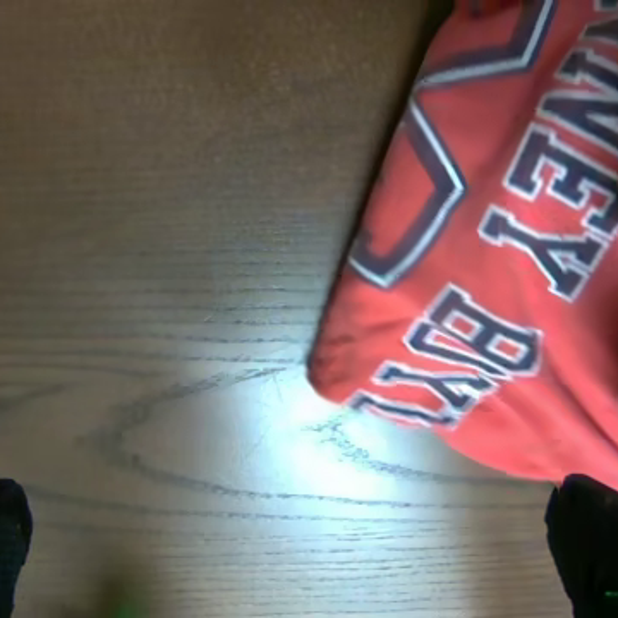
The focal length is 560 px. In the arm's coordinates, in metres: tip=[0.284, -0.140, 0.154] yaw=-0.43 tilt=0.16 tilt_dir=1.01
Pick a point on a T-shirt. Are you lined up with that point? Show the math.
T-shirt: pixel (617, 127)
Spot straight below the gripper: (281, 278)
Error right in the image ~ 0.116 m
Error up in the image ~ 0.065 m
Image right, in the arm's axes = (cos(yaw), sin(yaw)) = (cos(-0.43), sin(-0.43)) = (0.909, -0.417)
Image up, in the arm's axes = (-sin(yaw), cos(yaw)) = (0.417, 0.909)
Move = error right * image right + error up * image up = 0.116 * (0.909, -0.417) + 0.065 * (0.417, 0.909) = (0.133, 0.011) m
New position = tip + move = (0.284, -0.140) + (0.133, 0.011) = (0.417, -0.129) m
Length of the move = sqrt(0.133**2 + 0.011**2) = 0.133 m
Lined up (within 0.02 m)? 0.133 >= 0.02, so no
